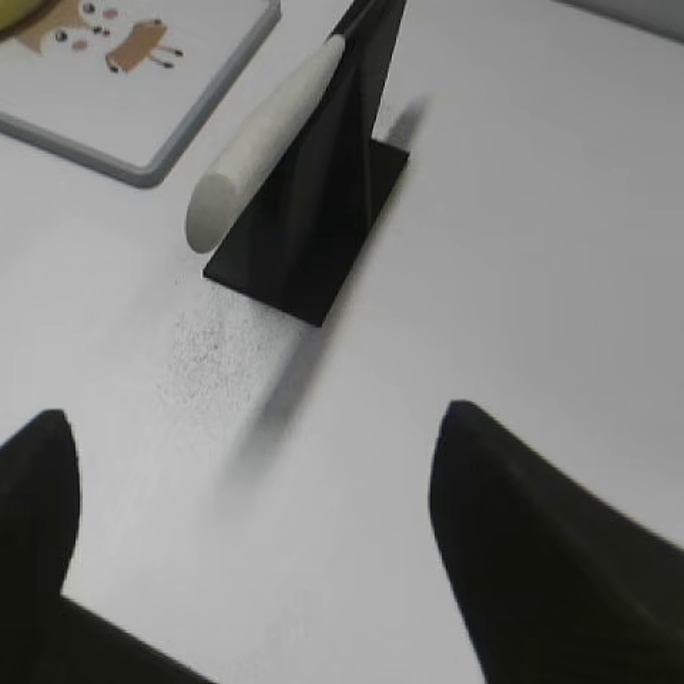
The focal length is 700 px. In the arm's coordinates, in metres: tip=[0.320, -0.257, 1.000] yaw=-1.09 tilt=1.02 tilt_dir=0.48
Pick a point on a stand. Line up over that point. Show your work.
Stand: pixel (301, 214)
Going straight down, the gripper lands at: (248, 664)
Offset right in the image ≈ 0.027 m
Offset up in the image ≈ 0.203 m
Image right, in the arm's axes = (cos(yaw), sin(yaw)) = (cos(-1.09), sin(-1.09)) = (0.462, -0.887)
Image up, in the arm's axes = (-sin(yaw), cos(yaw)) = (0.887, 0.462)
Move = offset right × image right + offset up × image up = 0.027 × (0.462, -0.887) + 0.203 × (0.887, 0.462) = (0.193, 0.070) m
Target = tip + move = (0.320, -0.257) + (0.193, 0.070) = (0.513, -0.187) m
Distance to move = √(0.193² + 0.070²) = 0.205 m
Lined up already (within 0.02 m)? 0.205 ≥ 0.02, so no
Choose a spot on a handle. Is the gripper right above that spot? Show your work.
Handle: pixel (257, 143)
Going straight down, the gripper lands at: (248, 664)
Offset right in the image ≈ 0.002 m
Offset up in the image ≈ 0.160 m
Image right, in the arm's axes = (cos(yaw), sin(yaw)) = (cos(-1.09), sin(-1.09)) = (0.462, -0.887)
Image up, in the arm's axes = (-sin(yaw), cos(yaw)) = (0.887, 0.462)
Move = offset right × image right + offset up × image up = 0.002 × (0.462, -0.887) + 0.160 × (0.887, 0.462) = (0.143, 0.072) m
Target = tip + move = (0.320, -0.257) + (0.143, 0.072) = (0.463, -0.185) m
Distance to move = √(0.143² + 0.072²) = 0.160 m
Lined up (within 0.02 m)? 0.160 ≥ 0.02, so no
